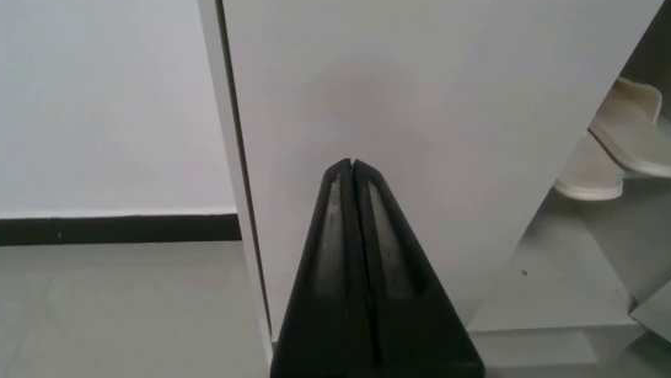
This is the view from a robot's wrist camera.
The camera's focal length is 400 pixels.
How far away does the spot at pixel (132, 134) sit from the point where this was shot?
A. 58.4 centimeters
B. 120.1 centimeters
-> A. 58.4 centimeters
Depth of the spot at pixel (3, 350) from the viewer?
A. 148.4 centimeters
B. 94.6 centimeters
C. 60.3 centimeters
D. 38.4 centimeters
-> C. 60.3 centimeters
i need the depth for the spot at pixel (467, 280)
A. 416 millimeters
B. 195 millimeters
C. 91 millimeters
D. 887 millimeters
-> A. 416 millimeters
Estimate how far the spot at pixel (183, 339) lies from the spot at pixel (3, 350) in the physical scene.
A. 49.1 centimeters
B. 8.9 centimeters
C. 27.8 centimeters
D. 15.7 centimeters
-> C. 27.8 centimeters
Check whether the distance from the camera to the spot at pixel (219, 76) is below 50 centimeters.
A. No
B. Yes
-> B. Yes
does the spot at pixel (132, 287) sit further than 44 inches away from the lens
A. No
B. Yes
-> A. No
